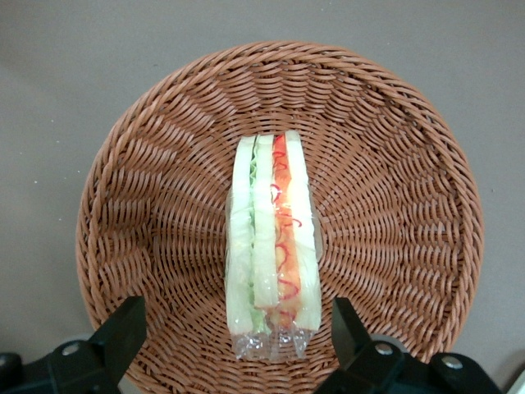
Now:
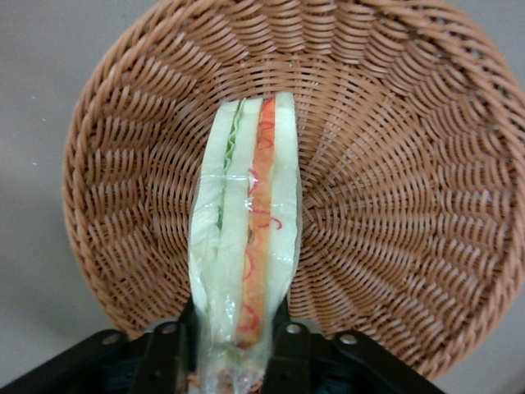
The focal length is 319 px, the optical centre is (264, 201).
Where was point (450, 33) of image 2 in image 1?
[412, 104]
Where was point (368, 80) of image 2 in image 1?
[350, 135]
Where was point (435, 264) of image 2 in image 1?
[403, 289]
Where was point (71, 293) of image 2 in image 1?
[42, 324]
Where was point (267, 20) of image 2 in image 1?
[282, 81]
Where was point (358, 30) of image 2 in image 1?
[348, 96]
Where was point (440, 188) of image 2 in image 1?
[404, 224]
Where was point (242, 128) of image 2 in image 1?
[260, 155]
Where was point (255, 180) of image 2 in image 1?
[278, 192]
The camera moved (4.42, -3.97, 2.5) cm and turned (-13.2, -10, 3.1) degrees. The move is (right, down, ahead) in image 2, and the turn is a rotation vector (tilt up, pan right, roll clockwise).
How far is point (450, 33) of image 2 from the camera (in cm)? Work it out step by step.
Same point in image 1: (412, 104)
Lens distortion: small
Corrected for the turn = (412, 104) rotated by (13.2, 10, -3.1) degrees = (501, -13)
Disparity in x = 501 - 450 = 51 px
Pixels from centre = 501 - 264 = 237 px
Depth = (focal length × move right - pixels from centre × move ahead) / disparity = (319 × 4.42 - 237 × 2.5) / 51 = (1409.98 - 592.5) / 51 = 817.48 / 51 = 16.0 cm
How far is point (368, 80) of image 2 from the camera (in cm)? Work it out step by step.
Same point in image 1: (350, 135)
Lens distortion: small
Corrected for the turn = (350, 135) rotated by (13.2, 10, -3.1) degrees = (417, 38)
Disparity in x = 417 - 368 = 49 px
Pixels from centre = 417 - 264 = 153 px
Depth = (focal length × move right - pixels from centre × move ahead) / disparity = (319 × 4.42 - 153 × 2.5) / 49 = (1409.98 - 382.5) / 49 = 1027.48 / 49 = 21.0 cm
